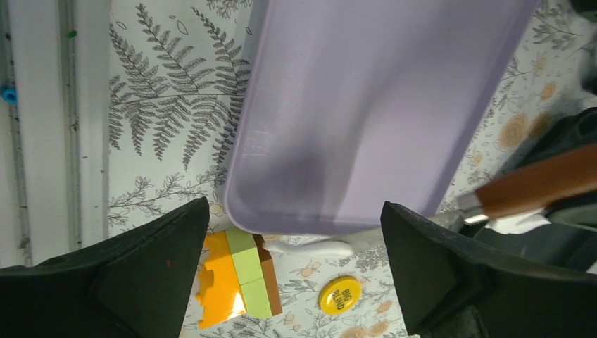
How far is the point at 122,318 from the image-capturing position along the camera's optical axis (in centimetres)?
7.8

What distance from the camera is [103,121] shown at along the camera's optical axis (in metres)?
0.184

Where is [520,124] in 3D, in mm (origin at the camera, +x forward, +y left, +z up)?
(327, -241, 52)

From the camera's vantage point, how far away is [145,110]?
18.9 centimetres

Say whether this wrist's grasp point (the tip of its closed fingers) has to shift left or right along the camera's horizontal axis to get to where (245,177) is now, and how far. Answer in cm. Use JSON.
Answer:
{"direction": "left", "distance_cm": 3.9}

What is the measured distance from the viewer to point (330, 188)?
0.262 metres

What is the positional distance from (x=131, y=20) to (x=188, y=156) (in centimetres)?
8.7

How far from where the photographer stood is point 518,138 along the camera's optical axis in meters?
0.335

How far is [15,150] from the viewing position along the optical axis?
0.184 meters

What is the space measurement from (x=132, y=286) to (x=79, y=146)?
0.489ft

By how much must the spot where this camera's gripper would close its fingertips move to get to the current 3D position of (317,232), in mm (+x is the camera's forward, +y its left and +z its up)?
(121, -18, -35)

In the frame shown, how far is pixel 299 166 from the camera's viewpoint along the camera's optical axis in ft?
0.792

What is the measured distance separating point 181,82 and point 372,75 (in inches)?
5.44

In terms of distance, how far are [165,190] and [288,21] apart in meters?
0.142

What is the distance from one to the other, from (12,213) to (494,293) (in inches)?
10.51

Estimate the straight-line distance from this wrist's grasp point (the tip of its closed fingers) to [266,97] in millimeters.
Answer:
95

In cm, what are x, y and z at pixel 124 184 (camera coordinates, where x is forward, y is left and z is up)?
(20.2, 11.8, -0.8)

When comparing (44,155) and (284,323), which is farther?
(284,323)

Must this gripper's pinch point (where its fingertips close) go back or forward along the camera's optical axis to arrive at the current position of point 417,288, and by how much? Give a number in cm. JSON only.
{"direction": "back", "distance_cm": 4.5}

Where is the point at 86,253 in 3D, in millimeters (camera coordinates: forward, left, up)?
(81, 57, -22)

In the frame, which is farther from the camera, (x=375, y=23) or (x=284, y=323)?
(x=284, y=323)

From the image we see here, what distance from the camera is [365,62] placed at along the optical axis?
22.6 centimetres

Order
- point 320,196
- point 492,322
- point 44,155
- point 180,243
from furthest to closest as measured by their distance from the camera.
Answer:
point 320,196 > point 44,155 > point 180,243 > point 492,322

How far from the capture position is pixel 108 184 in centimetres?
19.9

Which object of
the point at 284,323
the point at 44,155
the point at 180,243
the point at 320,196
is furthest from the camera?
the point at 284,323

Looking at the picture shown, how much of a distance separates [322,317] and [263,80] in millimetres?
265

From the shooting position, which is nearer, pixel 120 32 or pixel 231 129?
pixel 120 32
